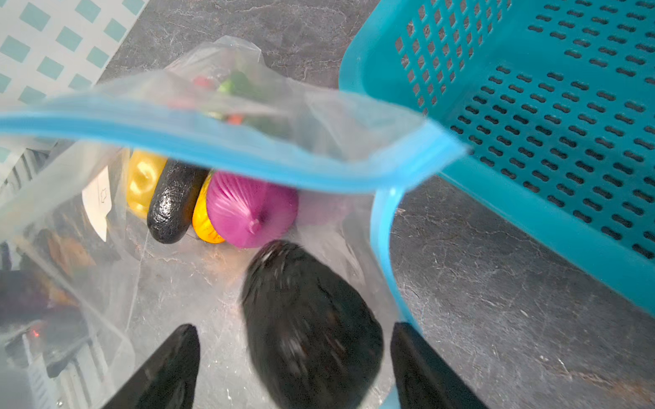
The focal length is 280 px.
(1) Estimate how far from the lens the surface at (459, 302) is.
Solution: 0.214 meters
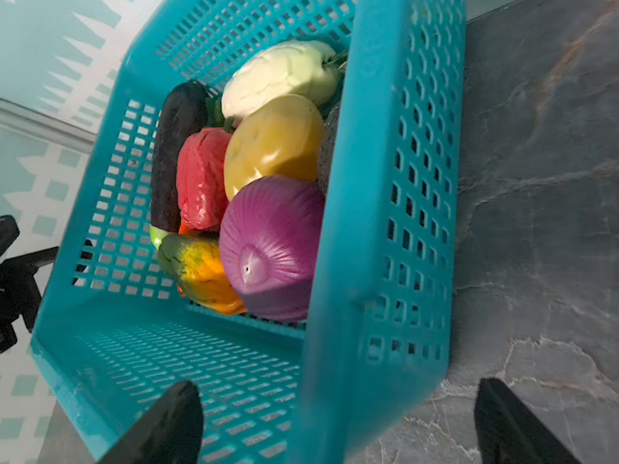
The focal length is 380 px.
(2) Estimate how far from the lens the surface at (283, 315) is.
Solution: 0.206 meters
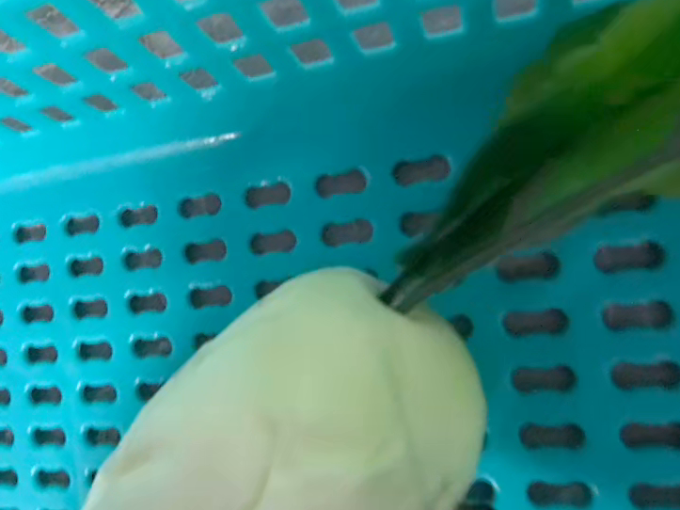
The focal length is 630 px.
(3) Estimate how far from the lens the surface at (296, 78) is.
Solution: 0.112 meters
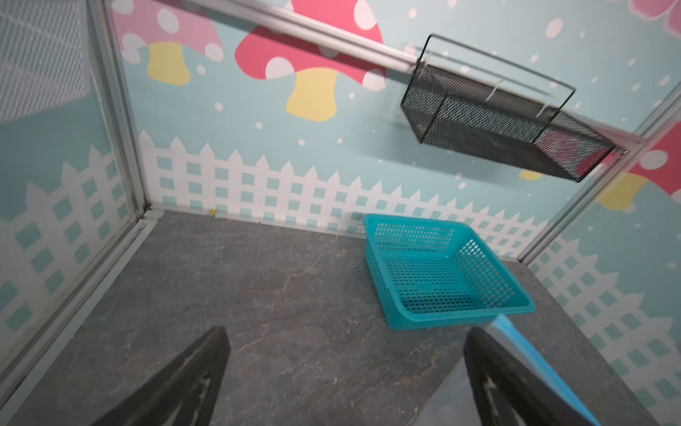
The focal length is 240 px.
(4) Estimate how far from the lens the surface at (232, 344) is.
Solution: 0.391 meters
